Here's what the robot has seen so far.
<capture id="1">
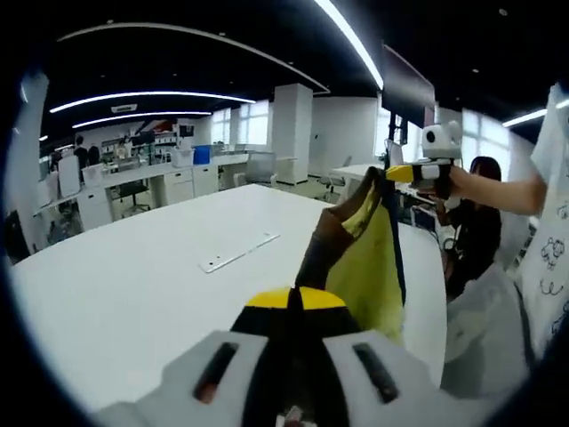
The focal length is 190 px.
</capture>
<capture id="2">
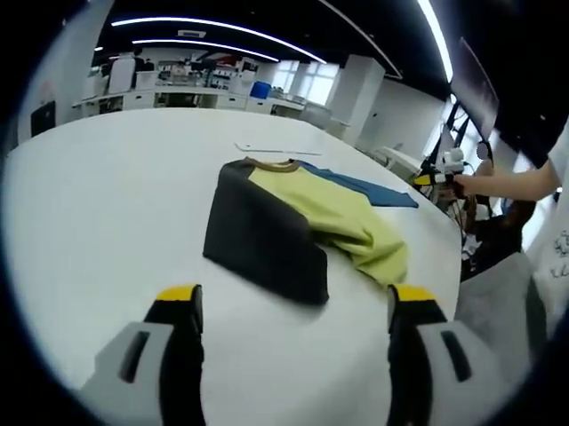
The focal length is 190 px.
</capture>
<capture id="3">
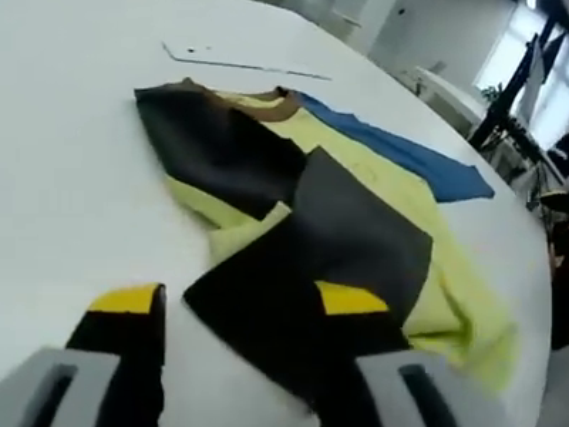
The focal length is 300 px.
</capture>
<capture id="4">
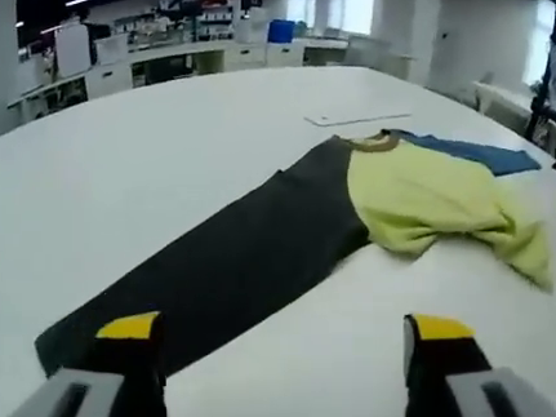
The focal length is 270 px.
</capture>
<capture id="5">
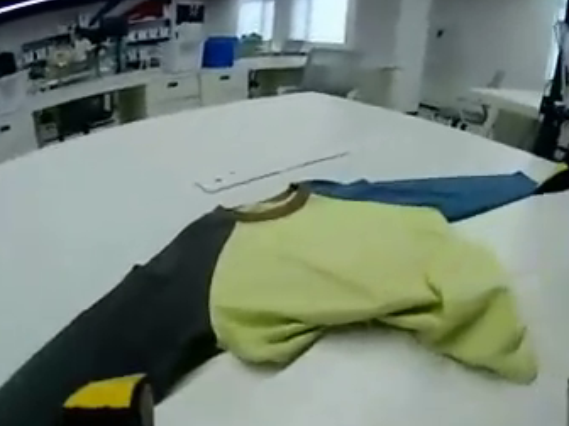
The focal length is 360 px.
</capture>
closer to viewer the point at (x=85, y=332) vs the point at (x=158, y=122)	the point at (x=85, y=332)
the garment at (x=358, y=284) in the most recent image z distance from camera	28.2 centimetres
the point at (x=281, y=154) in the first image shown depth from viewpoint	475.1 centimetres
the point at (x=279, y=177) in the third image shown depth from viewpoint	19.5 centimetres
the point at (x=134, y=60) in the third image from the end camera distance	25.9 centimetres
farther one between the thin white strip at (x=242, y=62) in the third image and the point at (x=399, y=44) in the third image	the point at (x=399, y=44) in the third image
